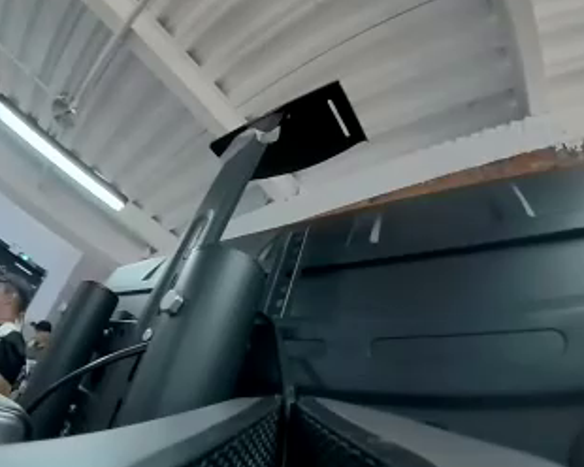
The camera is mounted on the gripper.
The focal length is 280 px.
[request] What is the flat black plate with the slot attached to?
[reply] It's on the upper end of the slanted grey arm.
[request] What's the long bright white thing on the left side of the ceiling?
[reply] a tube light fixture
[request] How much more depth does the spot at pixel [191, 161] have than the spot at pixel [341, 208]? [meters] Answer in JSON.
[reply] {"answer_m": 0.54}
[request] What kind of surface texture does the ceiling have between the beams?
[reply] corrugated, with parallel ridges
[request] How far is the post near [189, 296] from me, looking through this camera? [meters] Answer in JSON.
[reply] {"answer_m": 0.14}
